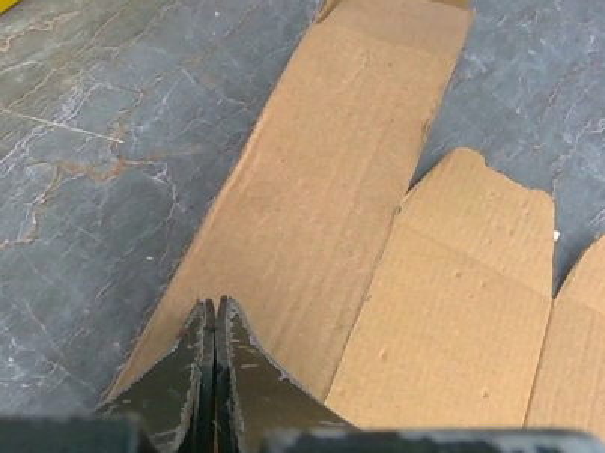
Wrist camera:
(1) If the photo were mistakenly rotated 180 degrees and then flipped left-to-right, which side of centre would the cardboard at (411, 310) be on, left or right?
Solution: right
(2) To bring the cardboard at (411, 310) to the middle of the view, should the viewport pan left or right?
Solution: right
